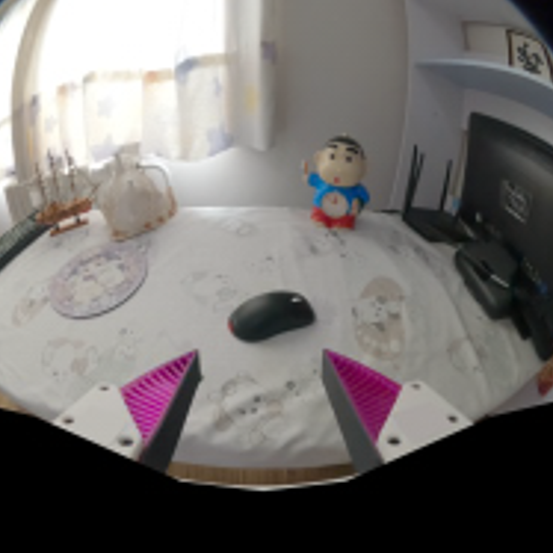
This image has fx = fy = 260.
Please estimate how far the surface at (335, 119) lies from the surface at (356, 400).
88.4 cm
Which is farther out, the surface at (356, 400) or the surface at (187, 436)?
the surface at (187, 436)
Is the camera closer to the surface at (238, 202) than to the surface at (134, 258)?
nope
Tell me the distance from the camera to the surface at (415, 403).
8.7 cm
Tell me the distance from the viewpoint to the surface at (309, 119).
75.0 cm
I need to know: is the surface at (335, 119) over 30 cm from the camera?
yep
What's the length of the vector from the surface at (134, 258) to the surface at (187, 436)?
37.2 cm
